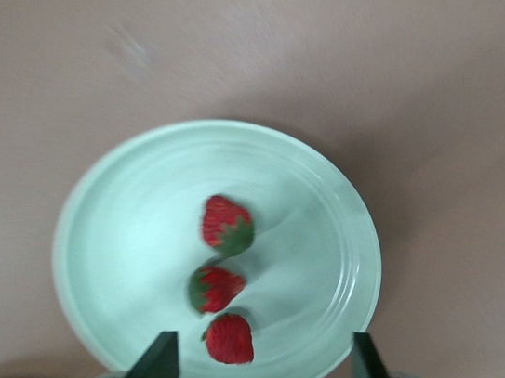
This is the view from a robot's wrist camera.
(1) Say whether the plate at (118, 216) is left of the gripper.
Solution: yes
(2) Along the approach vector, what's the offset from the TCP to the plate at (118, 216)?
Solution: roughly 6.6 centimetres
